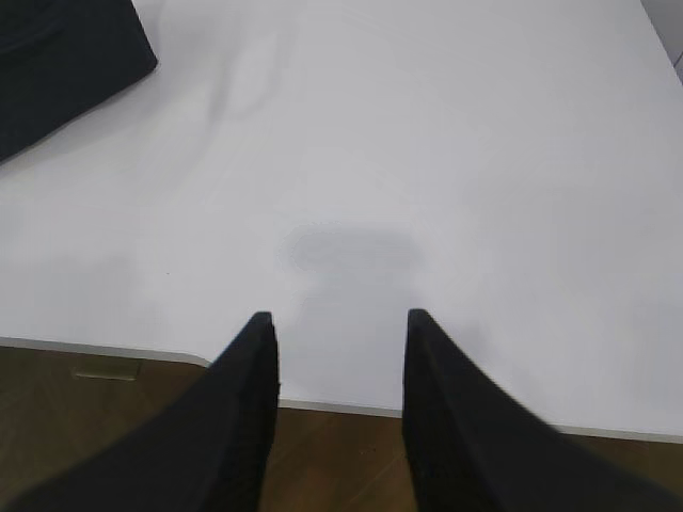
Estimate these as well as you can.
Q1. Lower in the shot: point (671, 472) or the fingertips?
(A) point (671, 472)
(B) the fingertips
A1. (A)

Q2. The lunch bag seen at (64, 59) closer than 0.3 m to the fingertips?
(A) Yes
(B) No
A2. (B)

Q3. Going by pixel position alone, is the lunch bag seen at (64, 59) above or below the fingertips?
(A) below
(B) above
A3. (B)

